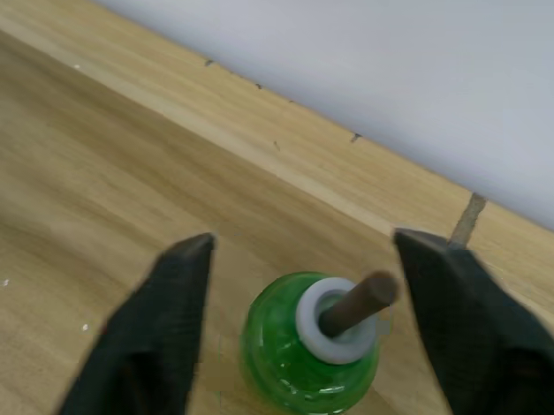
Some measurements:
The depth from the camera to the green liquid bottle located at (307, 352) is 9.0 centimeters.
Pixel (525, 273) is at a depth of 17.2 centimeters.
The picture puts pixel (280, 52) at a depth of 22.5 centimeters.
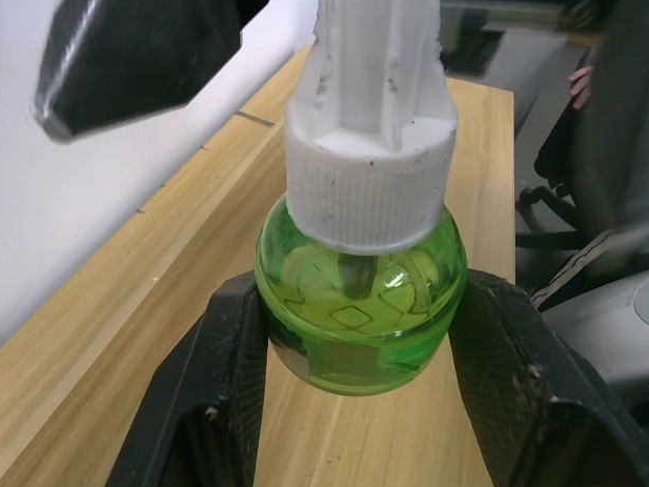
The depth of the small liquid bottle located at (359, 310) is 7.0 centimeters.
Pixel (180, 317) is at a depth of 25.1 centimeters.
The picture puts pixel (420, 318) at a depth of 7.2 centimeters.
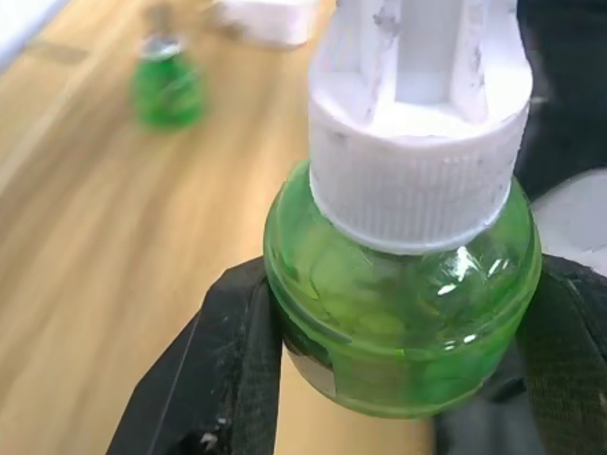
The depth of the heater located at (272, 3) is 41.5 centimeters.
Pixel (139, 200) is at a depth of 29.9 centimeters.
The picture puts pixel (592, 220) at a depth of 34.2 centimeters.
